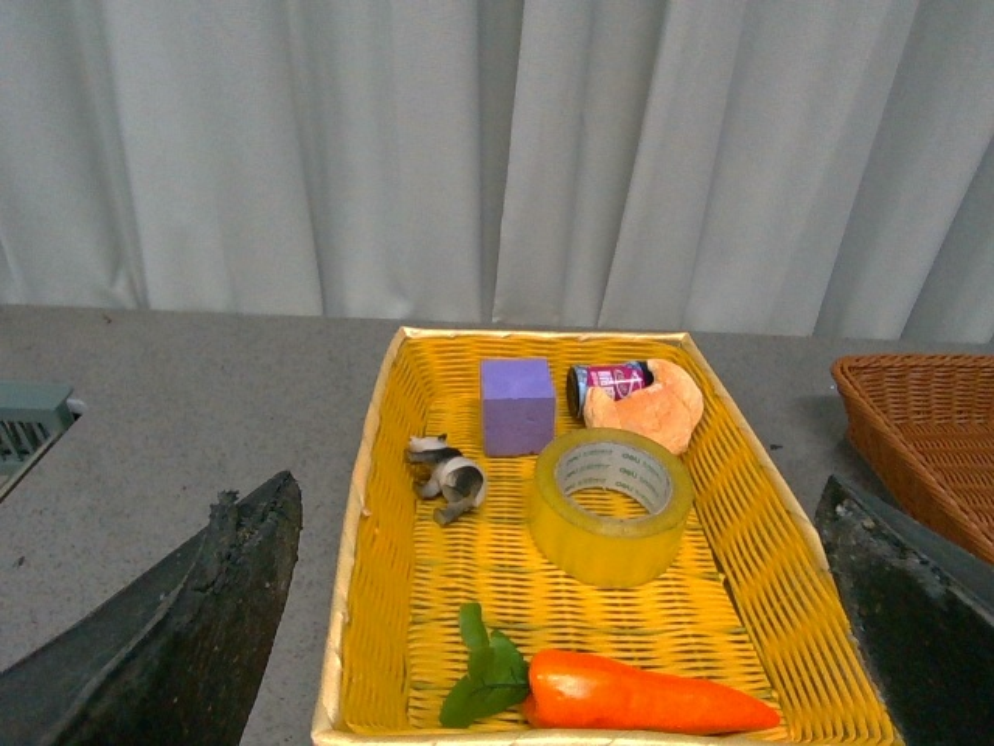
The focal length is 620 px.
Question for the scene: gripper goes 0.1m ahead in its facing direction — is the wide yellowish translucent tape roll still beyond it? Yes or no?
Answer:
Yes.
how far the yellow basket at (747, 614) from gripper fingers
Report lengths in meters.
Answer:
0.358m away.
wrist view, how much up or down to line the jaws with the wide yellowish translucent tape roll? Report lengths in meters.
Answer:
0.227m down in the wrist view.
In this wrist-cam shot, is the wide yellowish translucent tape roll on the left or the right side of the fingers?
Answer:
That's right.
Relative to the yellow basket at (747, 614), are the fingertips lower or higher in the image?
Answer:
In the image, the fingertips appear higher than the yellow basket at (747, 614).
